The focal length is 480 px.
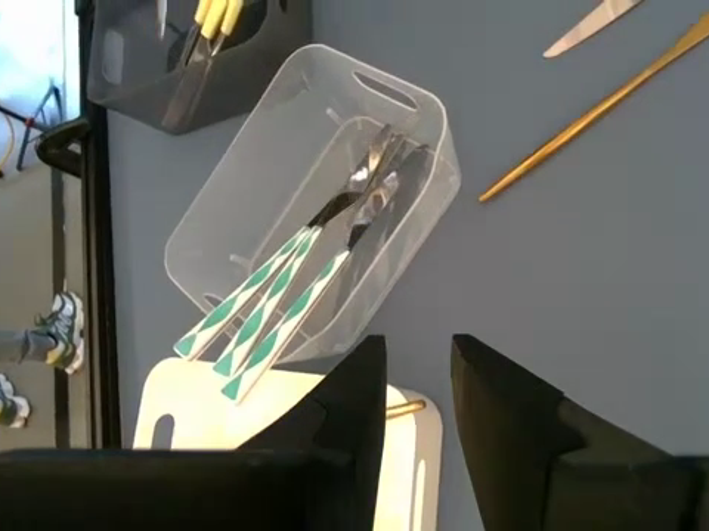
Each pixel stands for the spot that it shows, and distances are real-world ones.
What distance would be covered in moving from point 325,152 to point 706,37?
27.7cm

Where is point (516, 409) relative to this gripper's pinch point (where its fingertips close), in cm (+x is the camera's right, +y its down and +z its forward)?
(0.9, 0.1, -4.0)

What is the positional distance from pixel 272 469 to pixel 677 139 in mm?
345

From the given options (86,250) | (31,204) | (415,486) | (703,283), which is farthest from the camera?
(31,204)

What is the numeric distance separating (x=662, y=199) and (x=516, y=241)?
0.298 feet

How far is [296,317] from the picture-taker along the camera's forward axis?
0.290 metres

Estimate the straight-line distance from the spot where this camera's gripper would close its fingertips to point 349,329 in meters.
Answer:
0.226

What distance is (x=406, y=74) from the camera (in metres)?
0.389

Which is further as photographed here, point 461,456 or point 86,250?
point 86,250

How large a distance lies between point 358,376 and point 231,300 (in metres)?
0.243

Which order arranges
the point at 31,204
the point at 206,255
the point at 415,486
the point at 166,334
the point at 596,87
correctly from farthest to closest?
the point at 31,204
the point at 166,334
the point at 206,255
the point at 596,87
the point at 415,486

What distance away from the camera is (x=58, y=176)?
2016 mm

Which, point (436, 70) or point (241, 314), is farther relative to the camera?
point (436, 70)

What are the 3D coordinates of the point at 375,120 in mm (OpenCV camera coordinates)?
(18, -118, 388)

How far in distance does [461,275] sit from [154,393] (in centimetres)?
22.5

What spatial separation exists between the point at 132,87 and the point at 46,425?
1.795 metres

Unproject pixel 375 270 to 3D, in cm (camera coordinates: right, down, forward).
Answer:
(1.4, 0.3, 31.1)

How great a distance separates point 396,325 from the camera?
1.130 feet

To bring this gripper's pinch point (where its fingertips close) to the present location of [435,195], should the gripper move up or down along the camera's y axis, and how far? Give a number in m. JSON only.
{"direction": "up", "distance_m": 0.067}

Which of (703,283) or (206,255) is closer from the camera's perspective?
(703,283)

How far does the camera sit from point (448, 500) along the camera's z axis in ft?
0.993

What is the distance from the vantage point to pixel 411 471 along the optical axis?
243 mm

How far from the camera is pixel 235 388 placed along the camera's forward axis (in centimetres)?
27.3

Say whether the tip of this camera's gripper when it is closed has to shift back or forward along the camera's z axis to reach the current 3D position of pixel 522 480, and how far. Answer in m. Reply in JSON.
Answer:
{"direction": "back", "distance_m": 0.043}

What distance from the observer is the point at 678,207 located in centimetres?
28.3

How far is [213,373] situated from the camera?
0.925ft

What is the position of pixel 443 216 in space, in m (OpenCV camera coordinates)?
(0.066, -0.036, 0.348)
